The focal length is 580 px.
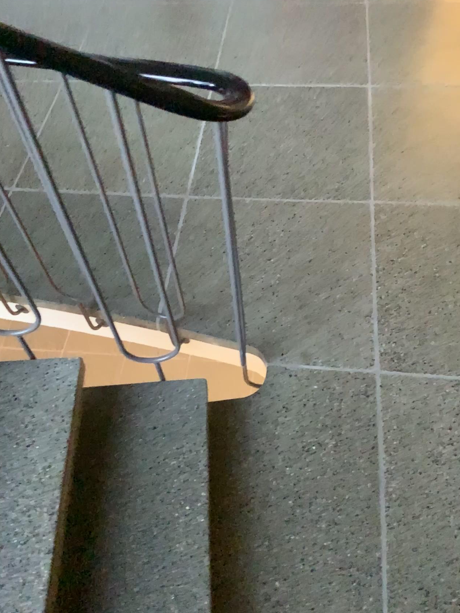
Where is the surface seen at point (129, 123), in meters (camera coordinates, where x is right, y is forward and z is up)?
(-0.33, 1.86, 0.59)

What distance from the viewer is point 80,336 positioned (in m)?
1.51

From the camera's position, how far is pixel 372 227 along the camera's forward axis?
1991 mm

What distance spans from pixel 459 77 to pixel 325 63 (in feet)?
1.90

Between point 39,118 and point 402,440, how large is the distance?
1524 mm

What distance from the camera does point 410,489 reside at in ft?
4.81

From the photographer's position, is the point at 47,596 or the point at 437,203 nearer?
the point at 47,596

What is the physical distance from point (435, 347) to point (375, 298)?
0.79 feet

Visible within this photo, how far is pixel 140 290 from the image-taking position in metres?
1.76

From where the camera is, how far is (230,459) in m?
1.55

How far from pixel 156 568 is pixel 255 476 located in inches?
13.9

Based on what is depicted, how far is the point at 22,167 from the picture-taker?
6.35ft

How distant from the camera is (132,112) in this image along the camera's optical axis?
1806 mm

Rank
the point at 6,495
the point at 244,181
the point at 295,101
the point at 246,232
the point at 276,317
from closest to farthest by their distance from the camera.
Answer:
the point at 6,495, the point at 276,317, the point at 246,232, the point at 244,181, the point at 295,101

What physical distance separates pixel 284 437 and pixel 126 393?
0.44 m

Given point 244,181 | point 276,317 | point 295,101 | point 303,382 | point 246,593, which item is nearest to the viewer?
point 246,593

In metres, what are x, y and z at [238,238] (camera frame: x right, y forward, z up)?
(0.03, 2.02, 0.24)

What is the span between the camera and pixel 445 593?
1327 millimetres

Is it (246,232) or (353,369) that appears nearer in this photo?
(353,369)

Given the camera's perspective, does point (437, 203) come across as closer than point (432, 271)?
No

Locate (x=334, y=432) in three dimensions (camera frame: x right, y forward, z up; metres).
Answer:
(0.28, 1.57, -0.34)

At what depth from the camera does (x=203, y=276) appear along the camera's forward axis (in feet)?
6.34

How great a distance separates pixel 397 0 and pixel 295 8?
0.50 metres
